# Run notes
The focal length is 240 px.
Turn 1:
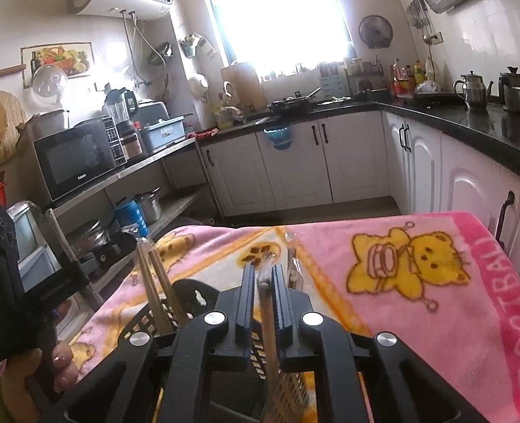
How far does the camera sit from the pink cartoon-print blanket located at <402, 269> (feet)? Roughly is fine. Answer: Approximately 1 ft
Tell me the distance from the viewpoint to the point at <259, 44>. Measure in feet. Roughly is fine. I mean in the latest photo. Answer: Approximately 6 ft
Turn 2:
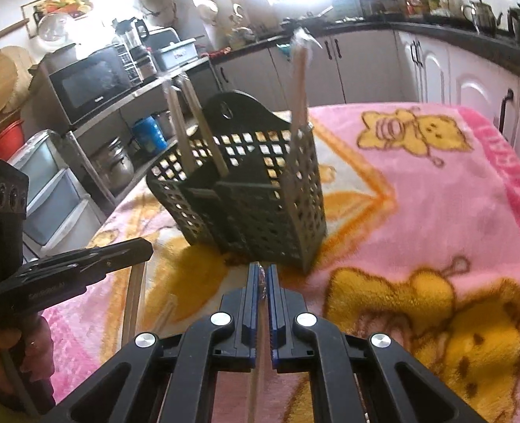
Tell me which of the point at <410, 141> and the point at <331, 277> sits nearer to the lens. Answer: The point at <331, 277>
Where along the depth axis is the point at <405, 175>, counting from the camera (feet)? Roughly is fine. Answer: Approximately 1 ft
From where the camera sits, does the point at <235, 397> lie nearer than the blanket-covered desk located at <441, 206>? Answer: Yes
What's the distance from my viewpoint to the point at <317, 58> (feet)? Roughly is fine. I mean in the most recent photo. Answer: Approximately 4 ft
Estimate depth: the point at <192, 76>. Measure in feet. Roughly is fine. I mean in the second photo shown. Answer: Approximately 5 ft
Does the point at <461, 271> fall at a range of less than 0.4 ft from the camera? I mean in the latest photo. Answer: No
